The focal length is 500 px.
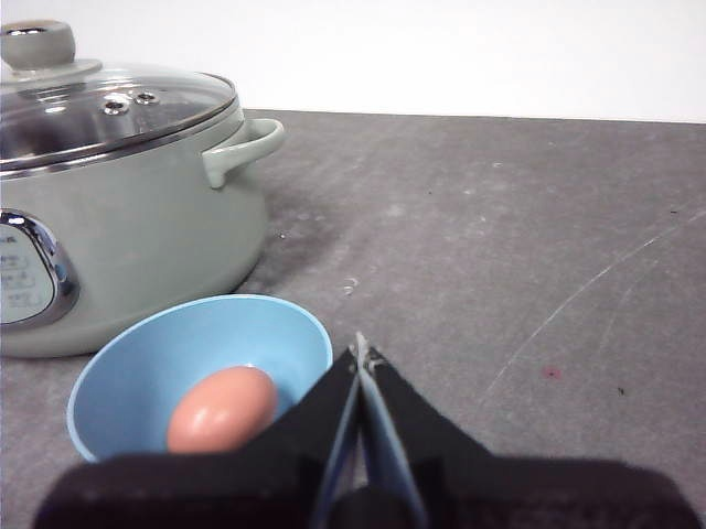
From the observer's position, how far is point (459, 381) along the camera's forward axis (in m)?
0.29

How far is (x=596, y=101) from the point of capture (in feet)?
2.26

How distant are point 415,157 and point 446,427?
0.56 m

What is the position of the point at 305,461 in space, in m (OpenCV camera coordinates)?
(-0.007, 0.025, 0.062)

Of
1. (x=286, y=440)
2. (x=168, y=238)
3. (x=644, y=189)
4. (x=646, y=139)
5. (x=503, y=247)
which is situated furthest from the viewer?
(x=646, y=139)

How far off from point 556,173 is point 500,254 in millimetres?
188

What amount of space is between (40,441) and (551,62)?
2.304ft

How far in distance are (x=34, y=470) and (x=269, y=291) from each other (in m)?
0.18

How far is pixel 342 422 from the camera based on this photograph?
0.09 metres

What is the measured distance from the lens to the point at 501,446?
0.26 m

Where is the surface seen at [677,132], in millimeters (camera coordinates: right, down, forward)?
(397, -164, 627)

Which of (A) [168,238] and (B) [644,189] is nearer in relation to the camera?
(A) [168,238]

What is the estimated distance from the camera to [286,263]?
42.3 centimetres

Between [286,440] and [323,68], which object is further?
[323,68]

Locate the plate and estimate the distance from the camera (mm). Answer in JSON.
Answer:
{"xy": [134, 380], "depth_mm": 260}

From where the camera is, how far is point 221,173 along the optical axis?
1.038 feet

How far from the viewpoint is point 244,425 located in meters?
0.24

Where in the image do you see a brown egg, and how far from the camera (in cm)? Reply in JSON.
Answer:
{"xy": [222, 409], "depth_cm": 23.9}

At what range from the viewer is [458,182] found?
0.54 meters

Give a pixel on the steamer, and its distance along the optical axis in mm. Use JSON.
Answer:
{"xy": [121, 243], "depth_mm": 287}
